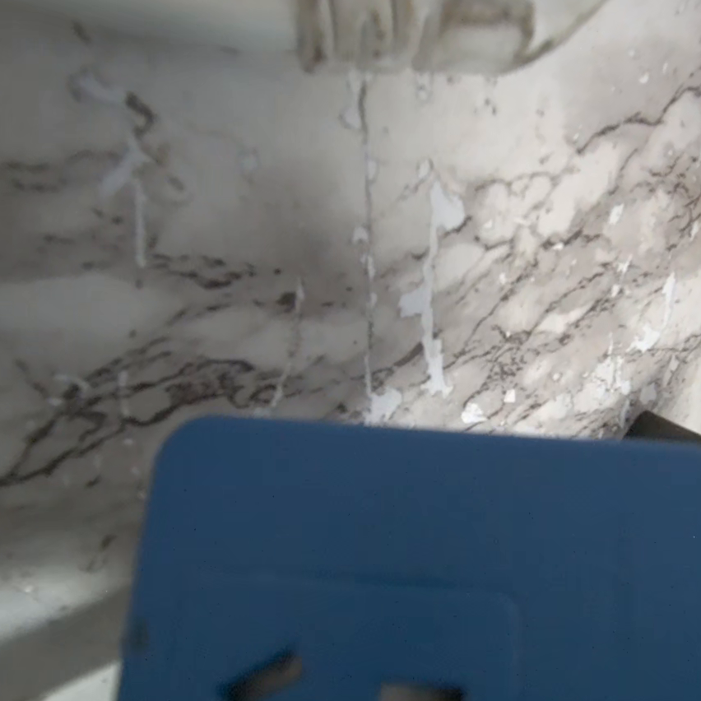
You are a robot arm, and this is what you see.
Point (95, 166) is 0.0 cm above the table.
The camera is 8.7 cm above the table.
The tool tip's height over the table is 3.7 cm.
